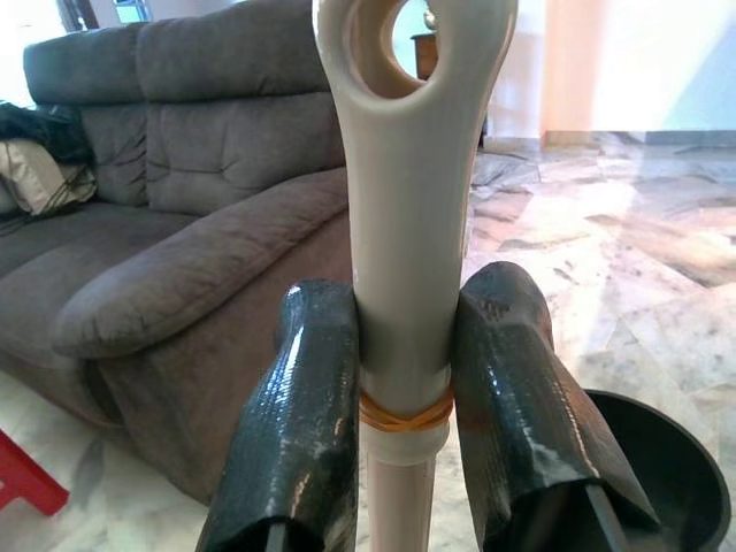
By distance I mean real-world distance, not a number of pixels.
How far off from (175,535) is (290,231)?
26.18 inches

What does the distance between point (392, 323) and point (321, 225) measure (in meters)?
0.940

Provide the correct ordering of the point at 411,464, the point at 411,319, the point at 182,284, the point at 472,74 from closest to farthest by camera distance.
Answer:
the point at 472,74, the point at 411,319, the point at 411,464, the point at 182,284

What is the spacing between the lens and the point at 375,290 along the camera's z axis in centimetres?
8.5

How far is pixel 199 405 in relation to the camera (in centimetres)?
82.5

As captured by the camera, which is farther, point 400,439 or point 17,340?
point 17,340

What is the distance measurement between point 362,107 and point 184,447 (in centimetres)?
91.7

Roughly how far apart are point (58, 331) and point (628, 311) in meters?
1.393

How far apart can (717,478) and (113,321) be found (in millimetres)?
878

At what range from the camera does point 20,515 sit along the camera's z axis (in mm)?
1036

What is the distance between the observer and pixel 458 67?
0.062 m

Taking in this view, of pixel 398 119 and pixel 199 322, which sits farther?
pixel 199 322

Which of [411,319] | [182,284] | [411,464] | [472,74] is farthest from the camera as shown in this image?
[182,284]

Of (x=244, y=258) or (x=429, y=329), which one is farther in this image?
(x=244, y=258)

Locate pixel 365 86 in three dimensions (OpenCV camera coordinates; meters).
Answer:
(-0.001, -0.028, 0.069)

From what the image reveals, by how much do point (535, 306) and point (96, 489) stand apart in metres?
1.279

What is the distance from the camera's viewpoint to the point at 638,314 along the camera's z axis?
134.0 cm

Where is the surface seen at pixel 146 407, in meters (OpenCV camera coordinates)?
(-0.398, 0.236, 0.829)

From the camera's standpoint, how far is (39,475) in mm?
1023

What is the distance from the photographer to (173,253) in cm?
83.6

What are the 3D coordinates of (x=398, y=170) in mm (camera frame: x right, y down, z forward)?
(4, -16, 72)

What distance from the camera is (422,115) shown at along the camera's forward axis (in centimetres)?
6.5

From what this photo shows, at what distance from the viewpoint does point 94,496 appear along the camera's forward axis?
105.9cm
